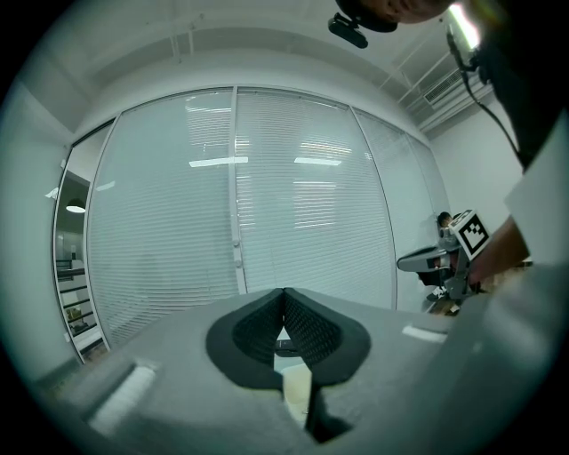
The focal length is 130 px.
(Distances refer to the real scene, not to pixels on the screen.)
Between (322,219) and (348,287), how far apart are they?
1.513ft

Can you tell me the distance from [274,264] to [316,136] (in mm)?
892

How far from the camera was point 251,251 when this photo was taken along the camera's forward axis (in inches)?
25.36

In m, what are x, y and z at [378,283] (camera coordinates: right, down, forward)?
(0.668, 0.413, 0.798)

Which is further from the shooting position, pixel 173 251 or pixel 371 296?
pixel 371 296

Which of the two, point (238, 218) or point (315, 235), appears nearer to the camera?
point (238, 218)

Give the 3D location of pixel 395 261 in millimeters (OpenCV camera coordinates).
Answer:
(863, 284, 851)

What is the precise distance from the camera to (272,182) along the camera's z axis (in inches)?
27.99

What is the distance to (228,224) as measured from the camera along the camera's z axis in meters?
0.624

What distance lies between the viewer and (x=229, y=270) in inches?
23.62

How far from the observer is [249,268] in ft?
2.074

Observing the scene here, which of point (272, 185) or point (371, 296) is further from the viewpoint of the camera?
point (371, 296)

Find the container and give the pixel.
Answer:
(299,387)

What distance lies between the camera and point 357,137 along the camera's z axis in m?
0.935

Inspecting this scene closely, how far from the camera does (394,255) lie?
859 millimetres

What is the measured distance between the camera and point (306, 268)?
2.288 ft

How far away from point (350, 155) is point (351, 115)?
538 mm

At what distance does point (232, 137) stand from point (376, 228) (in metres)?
1.118
